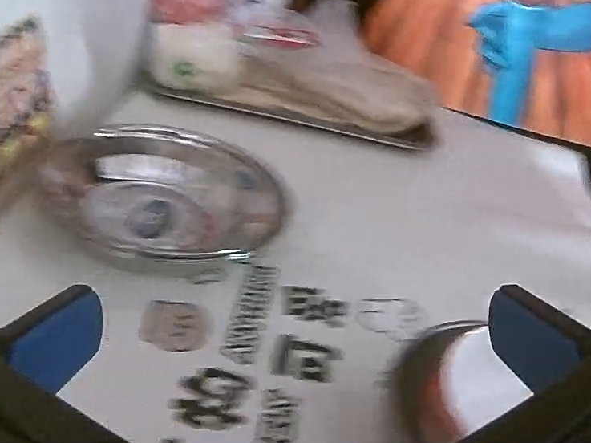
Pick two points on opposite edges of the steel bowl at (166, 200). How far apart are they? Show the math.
True size ≈ 15.5 cm
Edges: (41, 186), (287, 214)
Size in pixels = √((287 − 41)² + (214 − 186)²) = 248 px
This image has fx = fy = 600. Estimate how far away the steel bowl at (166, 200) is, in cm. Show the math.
Distance from the camera = focal length × true size ÷ size in pixels = 600 × 15.5 ÷ 248 = 37.5 cm
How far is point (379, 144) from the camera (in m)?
0.597
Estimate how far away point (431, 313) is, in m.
0.371
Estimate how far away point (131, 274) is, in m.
0.340
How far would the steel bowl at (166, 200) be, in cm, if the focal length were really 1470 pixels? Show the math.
Distance from the camera = focal length × true size ÷ size in pixels = 1470 × 15.5 ÷ 248 = 91.9 cm
